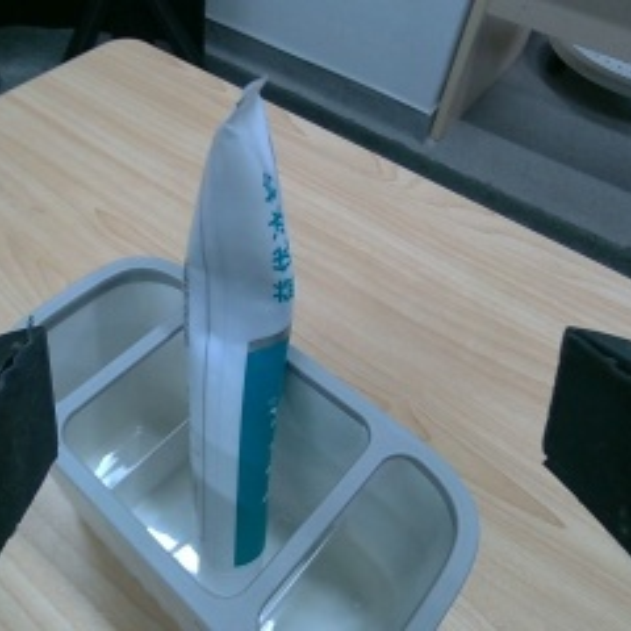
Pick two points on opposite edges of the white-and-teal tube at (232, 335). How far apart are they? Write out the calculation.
Real size ≈ 3.1 cm
Opposite edges: (187, 335), (287, 335)
Size in the image = 287 - 187 = 100 px
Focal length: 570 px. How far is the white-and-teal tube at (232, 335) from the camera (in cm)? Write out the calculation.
Distance = focal length * real size / size in the image = 570 * 3.1 / 100 = 17.7 cm
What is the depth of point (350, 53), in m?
1.445
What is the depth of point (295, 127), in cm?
45.1
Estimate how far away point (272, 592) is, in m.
0.143
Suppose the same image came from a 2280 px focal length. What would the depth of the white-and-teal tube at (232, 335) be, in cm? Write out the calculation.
Distance = focal length * real size / size in the image = 2280 * 3.1 / 100 = 70.7 cm
